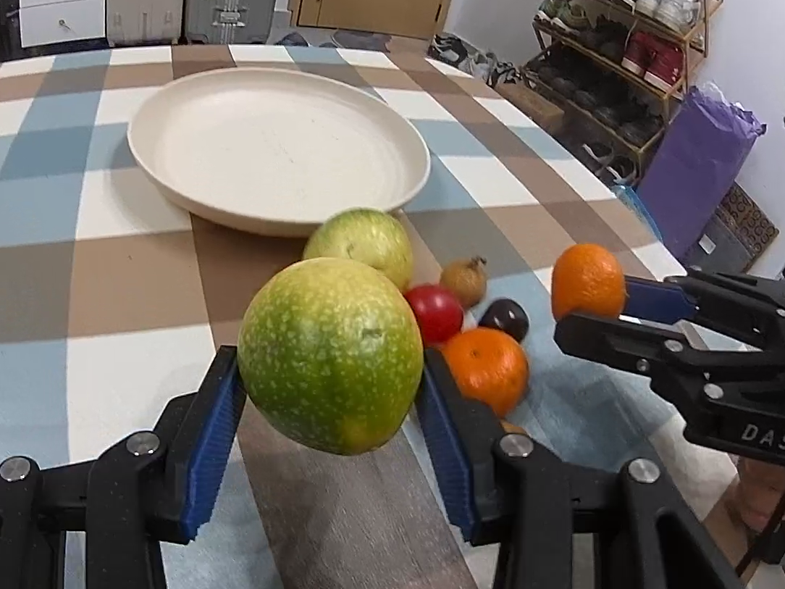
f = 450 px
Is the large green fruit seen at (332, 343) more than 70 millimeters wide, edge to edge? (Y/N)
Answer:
N
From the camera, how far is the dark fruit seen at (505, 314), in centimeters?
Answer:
Approximately 19.7 centimeters
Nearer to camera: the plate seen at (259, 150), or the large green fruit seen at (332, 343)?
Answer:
The large green fruit
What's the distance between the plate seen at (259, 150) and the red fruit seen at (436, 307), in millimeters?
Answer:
Approximately 171 millimeters
